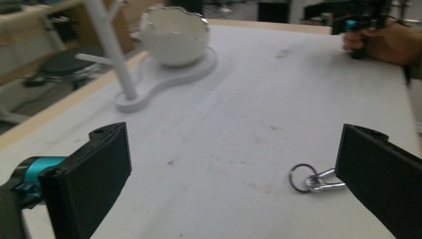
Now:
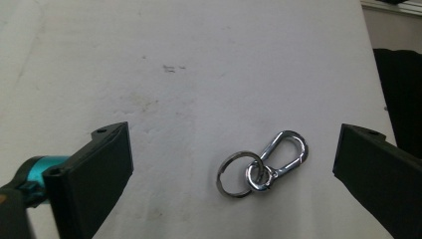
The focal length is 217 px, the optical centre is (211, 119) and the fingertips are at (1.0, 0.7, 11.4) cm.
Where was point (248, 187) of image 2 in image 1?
[307, 188]
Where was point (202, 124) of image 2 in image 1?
[286, 155]
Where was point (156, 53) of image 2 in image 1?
[268, 120]
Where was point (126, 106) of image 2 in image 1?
[248, 138]
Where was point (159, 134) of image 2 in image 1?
[262, 153]
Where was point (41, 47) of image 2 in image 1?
[216, 108]
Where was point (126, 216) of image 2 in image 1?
[237, 181]
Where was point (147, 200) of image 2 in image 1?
[249, 178]
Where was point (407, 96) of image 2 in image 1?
out of view
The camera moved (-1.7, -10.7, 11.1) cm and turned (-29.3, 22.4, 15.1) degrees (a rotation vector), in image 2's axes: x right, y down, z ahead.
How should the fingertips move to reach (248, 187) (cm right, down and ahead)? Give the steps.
Match in image 1: (307, 188)
Lens distortion: small
Corrected for the turn = (307, 188) rotated by (29.3, -22.4, -15.1) degrees = (214, 59)
Parallax in y = 59 − 187 = -128 px
Pixels from centre = 59 − 119 = -60 px
Depth = (focal length × move down − pixels from centre × move ahead) / parallax = (217 × (-10.7) − (-60) × 11.1) / (-128) = (-2321.9 − (-666)) / (-128) = -1655.9 / (-128) = 12.9 cm
Right of the camera = (x − centre x) × depth / focal length = (248 − 211) × 12.9 / 217 = 2.2 cm
Down from the camera = (y − centre y) × depth / focal length = (187 − 119) × 12.9 / 217 = 4.0 cm
From the fingertips = (right, down, depth) − fingertips = (2.2, 4.0, 12.9) − (1.0, 0.7, 11.4) = (1.2, 3.3, 1.5) cm
If I closed now, would that point be between the fingertips? no
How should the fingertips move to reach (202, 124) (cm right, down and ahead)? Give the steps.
Match in image 1: (286, 155)
Lens distortion: small
Corrected for the turn = (286, 155) rotated by (29.3, -22.4, -15.1) degrees = (191, 31)
Parallax in y = 31 − 124 = -93 px
Pixels from centre = 31 − 119 = -88 px
Depth = (focal length × move down − pixels from centre × move ahead) / parallax = (217 × (-10.7) − (-88) × 11.1) / (-93) = (-2321.9 − (-976.8)) / (-93) = -1345.1 / (-93) = 14.5 cm
Right of the camera = (x − centre x) × depth / focal length = (202 − 211) × 14.5 / 217 = -0.6 cm
Down from the camera = (y − centre y) × depth / focal length = (124 − 119) × 14.5 / 217 = 0.3 cm
From the fingertips = (right, down, depth) − fingertips = (-0.6, 0.3, 14.5) − (1.0, 0.7, 11.4) = (-1.6, -0.4, 3.1) cm
If I closed now, would that point be between the fingertips? no
